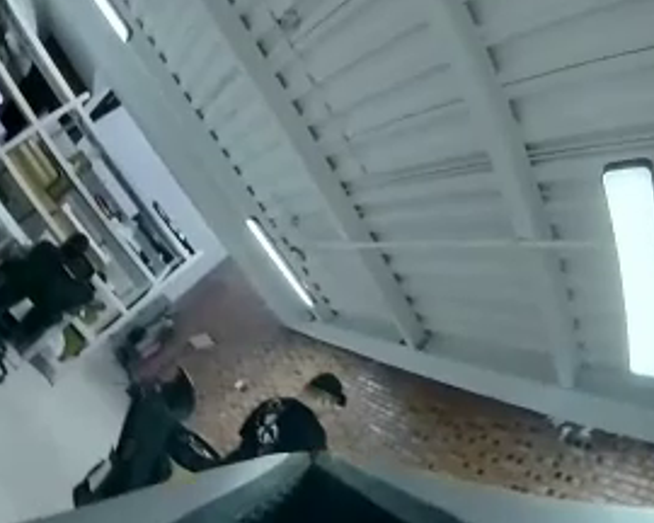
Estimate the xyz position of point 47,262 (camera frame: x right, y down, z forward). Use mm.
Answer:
(-3884, 9, 4356)

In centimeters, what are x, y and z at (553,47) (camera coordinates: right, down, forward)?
(184.9, -175.7, 247.4)

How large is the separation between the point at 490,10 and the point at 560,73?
31.99 inches

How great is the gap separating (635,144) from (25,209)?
8.970 meters

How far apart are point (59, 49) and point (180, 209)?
214.13 inches

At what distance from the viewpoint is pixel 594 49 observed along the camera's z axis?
2.249 m

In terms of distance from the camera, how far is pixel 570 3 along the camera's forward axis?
7.094 ft

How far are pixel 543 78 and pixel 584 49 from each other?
0.413 meters

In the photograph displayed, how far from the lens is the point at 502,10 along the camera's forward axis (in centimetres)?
257.7

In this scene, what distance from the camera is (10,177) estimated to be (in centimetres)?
547.3

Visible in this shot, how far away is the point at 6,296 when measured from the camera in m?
4.322

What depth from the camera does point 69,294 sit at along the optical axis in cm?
451.9

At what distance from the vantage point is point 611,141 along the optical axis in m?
2.498

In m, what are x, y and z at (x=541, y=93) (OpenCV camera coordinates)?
(1.831, -1.444, 2.722)

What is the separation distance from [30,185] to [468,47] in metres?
7.522

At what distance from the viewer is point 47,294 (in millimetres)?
4442

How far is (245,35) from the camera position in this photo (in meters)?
4.901
